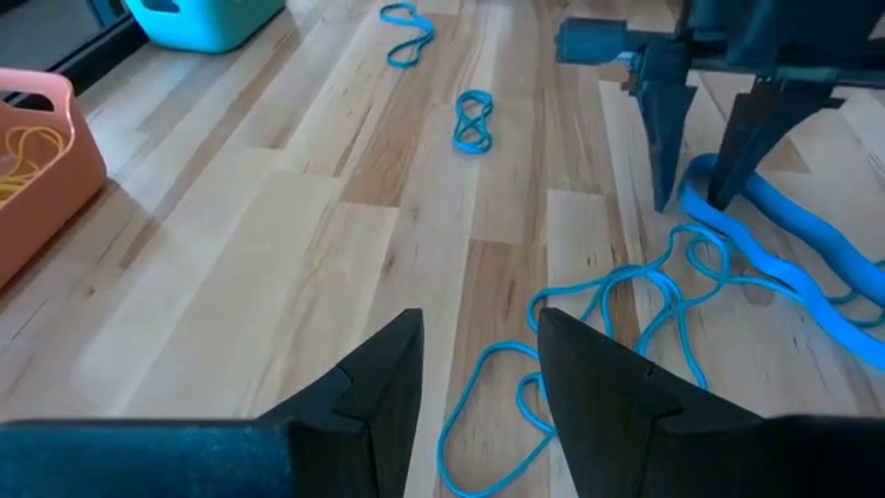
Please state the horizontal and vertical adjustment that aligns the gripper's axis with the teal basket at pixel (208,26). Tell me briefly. You'd move 208 millimeters to the left and 106 millimeters up.
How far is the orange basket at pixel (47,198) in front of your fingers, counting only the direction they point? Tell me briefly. Around 133 millimeters forward.
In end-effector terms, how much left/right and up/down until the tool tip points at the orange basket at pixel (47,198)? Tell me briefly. It needs 221 millimeters to the left and 2 millimeters up.
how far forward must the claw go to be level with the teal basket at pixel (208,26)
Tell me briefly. Still 312 millimeters.
